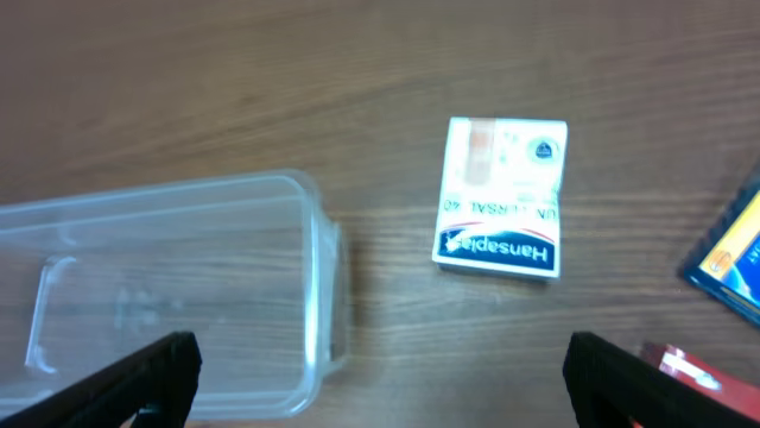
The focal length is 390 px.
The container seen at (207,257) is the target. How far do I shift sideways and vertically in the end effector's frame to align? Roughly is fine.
left 15 cm and down 10 cm

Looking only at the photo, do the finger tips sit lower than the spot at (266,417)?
no

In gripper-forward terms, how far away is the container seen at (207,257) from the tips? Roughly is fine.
22 cm

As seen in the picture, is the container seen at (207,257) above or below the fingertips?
above

